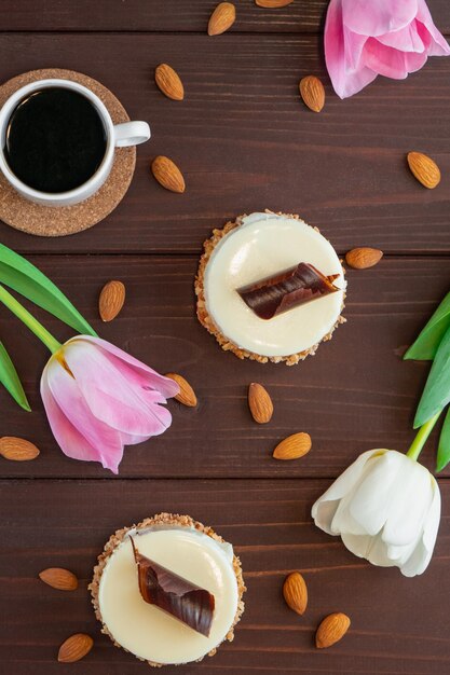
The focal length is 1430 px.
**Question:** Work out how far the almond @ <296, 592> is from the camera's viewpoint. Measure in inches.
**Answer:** 31.1 in

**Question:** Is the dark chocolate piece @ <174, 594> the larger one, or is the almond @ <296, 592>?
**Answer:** the dark chocolate piece

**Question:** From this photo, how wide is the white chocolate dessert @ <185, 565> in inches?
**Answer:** 3.2 in

